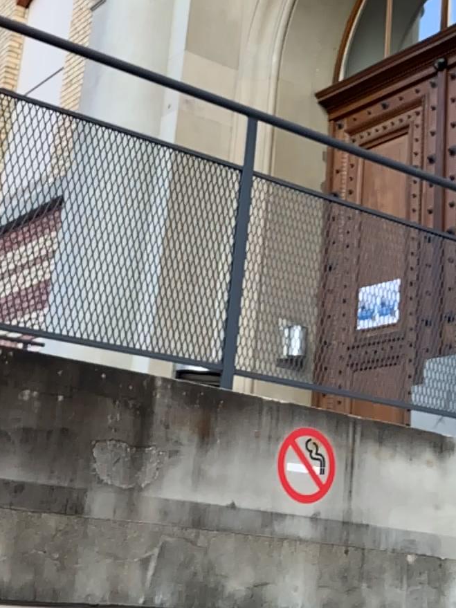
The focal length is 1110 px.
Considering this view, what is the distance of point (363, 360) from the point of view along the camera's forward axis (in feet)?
12.4

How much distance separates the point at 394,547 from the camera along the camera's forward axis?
3.17 meters

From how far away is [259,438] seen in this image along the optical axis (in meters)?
2.98

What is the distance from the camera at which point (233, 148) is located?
3.58m

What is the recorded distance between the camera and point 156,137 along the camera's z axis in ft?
11.2

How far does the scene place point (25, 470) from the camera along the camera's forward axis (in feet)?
8.50

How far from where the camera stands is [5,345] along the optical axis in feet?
8.50

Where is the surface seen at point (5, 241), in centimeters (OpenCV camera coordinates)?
(-61, -17, 312)

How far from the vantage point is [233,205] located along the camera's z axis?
355 centimetres

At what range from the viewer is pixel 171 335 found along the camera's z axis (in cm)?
336

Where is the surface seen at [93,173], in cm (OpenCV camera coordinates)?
(-39, -38, 327)

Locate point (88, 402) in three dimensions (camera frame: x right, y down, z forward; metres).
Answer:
(-0.33, 0.23, 2.70)
